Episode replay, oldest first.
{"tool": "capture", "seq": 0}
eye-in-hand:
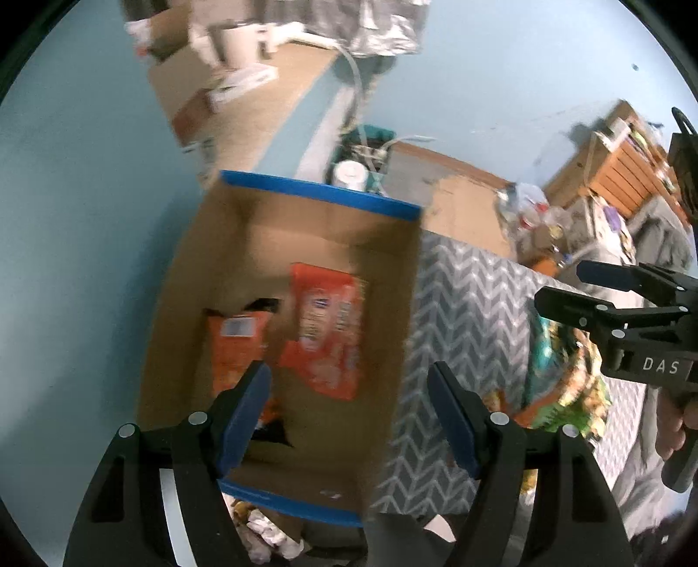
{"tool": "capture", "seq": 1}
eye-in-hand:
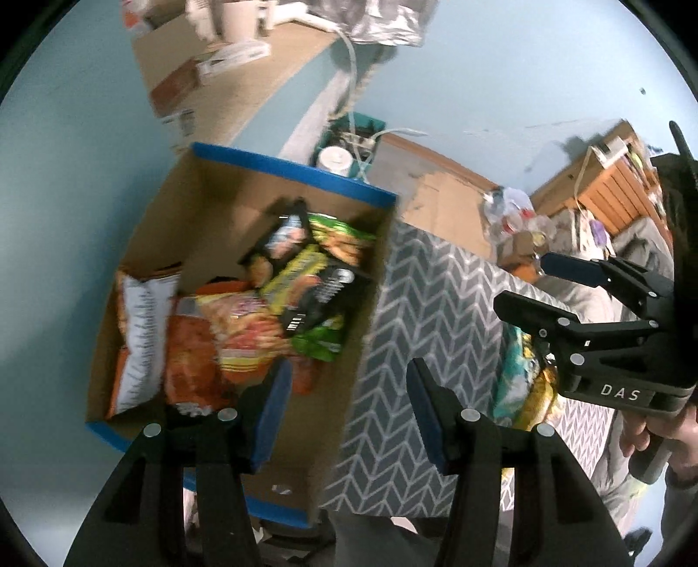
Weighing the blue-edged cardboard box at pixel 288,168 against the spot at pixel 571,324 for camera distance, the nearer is the spot at pixel 571,324.
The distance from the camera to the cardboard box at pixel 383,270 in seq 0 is 34.2 centimetres.
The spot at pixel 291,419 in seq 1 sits 26.8 centimetres from the camera.
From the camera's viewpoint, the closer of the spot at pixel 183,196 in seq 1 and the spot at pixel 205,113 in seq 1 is the spot at pixel 183,196 in seq 1.
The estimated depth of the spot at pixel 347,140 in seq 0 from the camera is 116.0 centimetres.
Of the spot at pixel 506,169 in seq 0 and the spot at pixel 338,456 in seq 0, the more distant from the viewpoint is the spot at pixel 506,169 in seq 0.
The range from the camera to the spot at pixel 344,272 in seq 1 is 19.6 centimetres.
